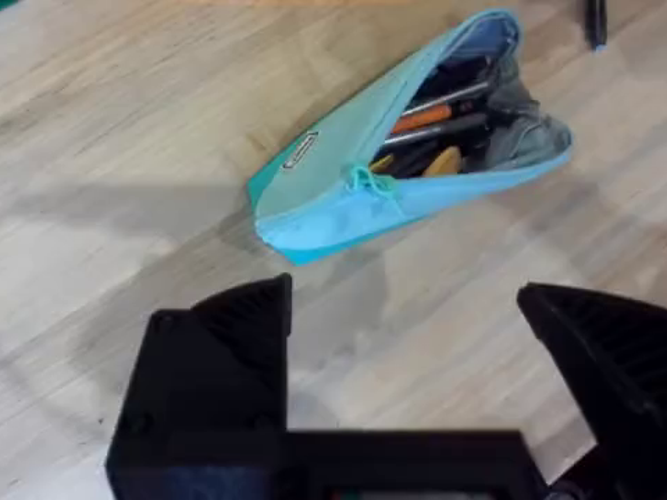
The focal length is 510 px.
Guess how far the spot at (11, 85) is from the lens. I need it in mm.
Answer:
327
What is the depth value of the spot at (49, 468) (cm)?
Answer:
33.7
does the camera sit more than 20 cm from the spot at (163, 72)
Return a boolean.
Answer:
true
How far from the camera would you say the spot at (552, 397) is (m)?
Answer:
0.475
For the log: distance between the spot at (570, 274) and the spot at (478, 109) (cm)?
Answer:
18.3
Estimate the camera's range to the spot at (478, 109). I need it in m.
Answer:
0.404
